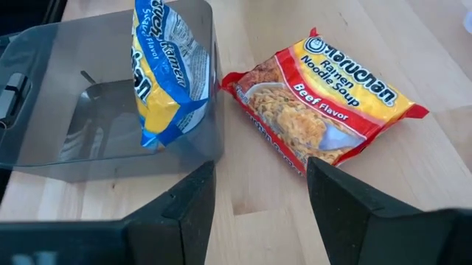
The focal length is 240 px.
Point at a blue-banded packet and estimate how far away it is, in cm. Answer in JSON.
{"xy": [164, 70], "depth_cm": 14.3}
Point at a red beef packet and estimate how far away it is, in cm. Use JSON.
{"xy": [324, 99], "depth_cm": 20.2}
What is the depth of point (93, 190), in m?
0.229
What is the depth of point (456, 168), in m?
0.187
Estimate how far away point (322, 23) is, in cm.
28.3
